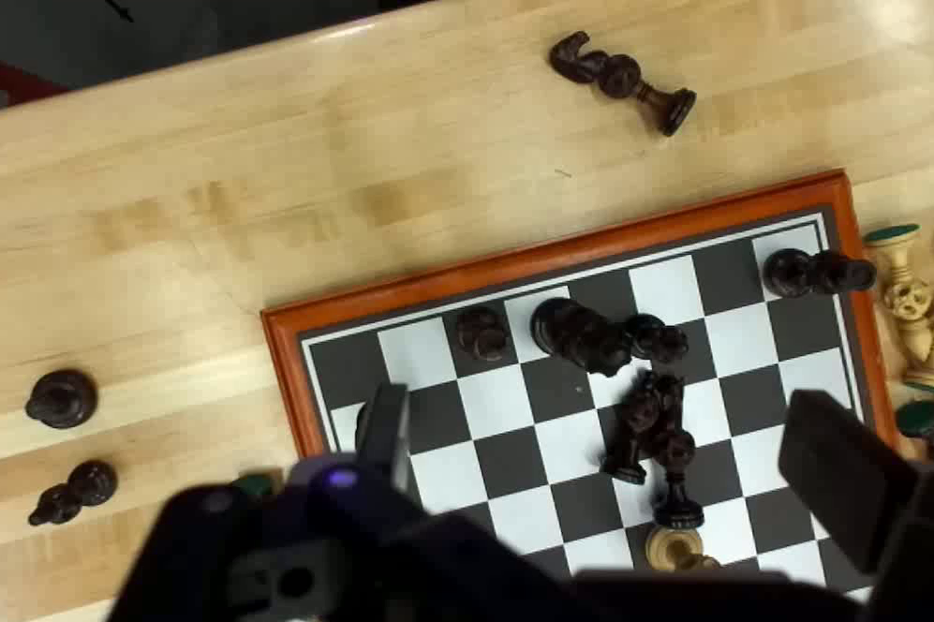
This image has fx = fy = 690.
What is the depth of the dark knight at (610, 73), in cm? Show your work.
Real size ≈ 9.0 cm
Edge pixels: (556, 42), (686, 118)
Size in pixels = √((686 - 556)² + (118 - 42)²) = 151 px
Distance = focal length × real size / size in pixels = 690 × 9.0 / 151 = 41.1 cm
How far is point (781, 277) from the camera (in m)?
0.417
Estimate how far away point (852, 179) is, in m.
0.444
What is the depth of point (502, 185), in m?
0.431
